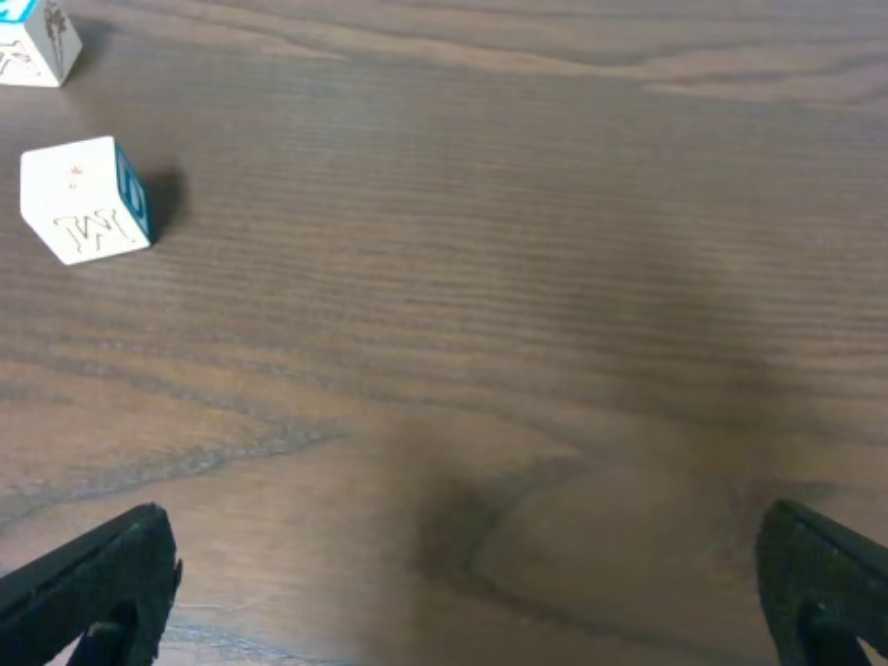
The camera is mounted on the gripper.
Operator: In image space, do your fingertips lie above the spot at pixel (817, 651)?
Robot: yes
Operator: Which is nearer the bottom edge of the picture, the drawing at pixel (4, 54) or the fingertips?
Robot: the fingertips
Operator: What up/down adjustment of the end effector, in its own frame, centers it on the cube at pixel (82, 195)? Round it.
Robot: up by 3 centimetres
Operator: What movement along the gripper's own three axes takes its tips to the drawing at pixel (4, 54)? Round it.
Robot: left by 19 centimetres; up by 7 centimetres; forward by 20 centimetres
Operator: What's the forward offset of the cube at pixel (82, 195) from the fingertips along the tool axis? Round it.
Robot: 12 centimetres
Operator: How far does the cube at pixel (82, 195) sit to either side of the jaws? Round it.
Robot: left by 12 centimetres
